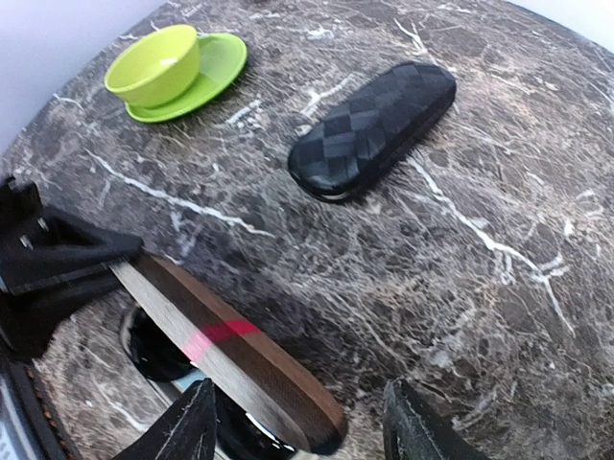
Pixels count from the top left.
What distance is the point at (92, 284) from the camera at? Somewhere near 5.7 inches.
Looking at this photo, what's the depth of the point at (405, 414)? 3.0 inches, roughly.
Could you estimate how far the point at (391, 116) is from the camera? The point at (391, 116) sits about 8.2 inches away.
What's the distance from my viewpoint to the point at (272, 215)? The camera is 9.4 inches from the point at (272, 215).
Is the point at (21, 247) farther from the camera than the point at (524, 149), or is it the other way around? The point at (524, 149) sits farther back.
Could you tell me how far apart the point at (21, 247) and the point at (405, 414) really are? Approximately 6.9 inches.
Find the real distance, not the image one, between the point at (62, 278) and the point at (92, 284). They're about 0.7 inches apart.
